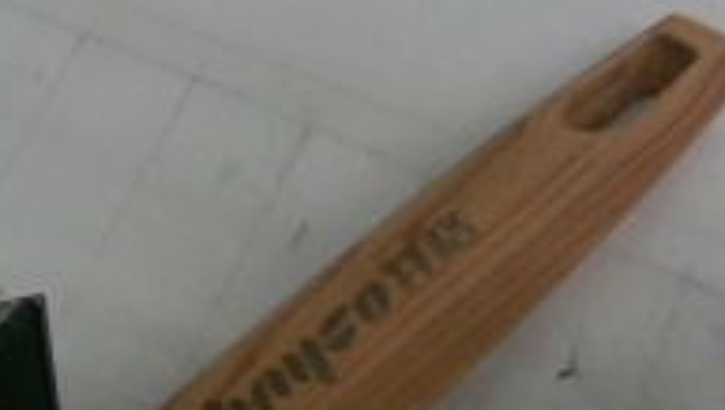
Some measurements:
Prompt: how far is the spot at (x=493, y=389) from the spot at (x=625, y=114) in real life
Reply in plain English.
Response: Close to 1.6 in.

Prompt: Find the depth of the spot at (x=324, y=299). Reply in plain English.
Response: 3.8 in or so.

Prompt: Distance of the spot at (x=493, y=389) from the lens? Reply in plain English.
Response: It's 4.3 in away.

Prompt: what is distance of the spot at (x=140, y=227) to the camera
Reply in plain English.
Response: It's about 4.5 in away.

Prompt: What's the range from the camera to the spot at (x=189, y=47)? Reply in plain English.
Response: Roughly 4.9 in from the viewpoint.

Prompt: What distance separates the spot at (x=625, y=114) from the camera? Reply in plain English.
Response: 4.5 in, roughly.

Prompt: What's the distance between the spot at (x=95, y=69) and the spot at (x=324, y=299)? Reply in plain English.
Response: My estimate is 2.1 in.

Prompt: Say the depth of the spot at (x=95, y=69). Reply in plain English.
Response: Close to 4.8 in.

